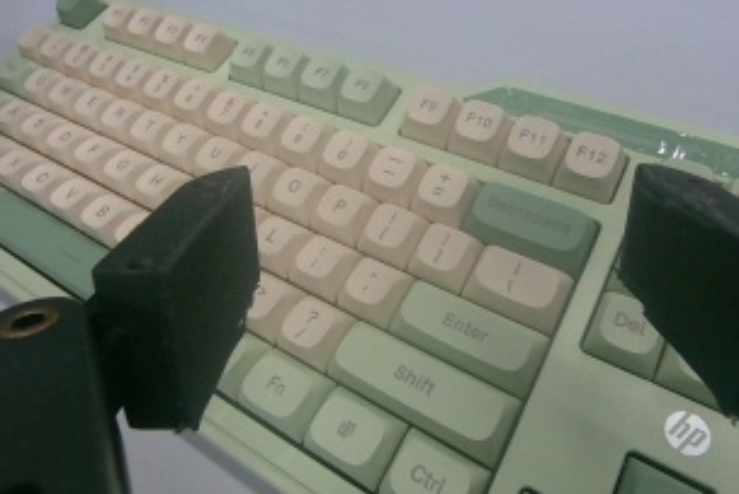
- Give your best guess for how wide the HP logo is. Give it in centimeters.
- 1.0 cm
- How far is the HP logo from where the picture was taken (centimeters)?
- 12.5 cm
